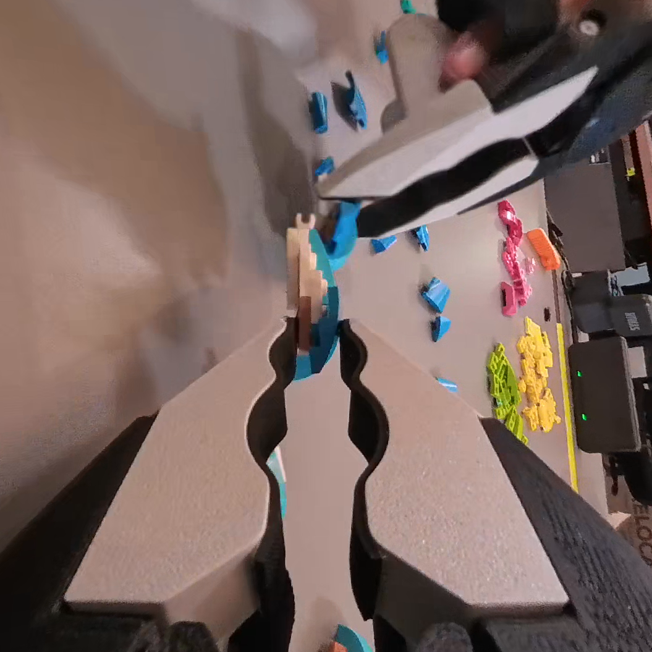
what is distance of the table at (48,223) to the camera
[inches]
5.2
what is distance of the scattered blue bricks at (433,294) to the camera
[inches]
12.1
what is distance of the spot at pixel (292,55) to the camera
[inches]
9.6
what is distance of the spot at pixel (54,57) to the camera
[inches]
5.7
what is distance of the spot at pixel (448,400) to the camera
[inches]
3.9
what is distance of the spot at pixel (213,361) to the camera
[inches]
6.6
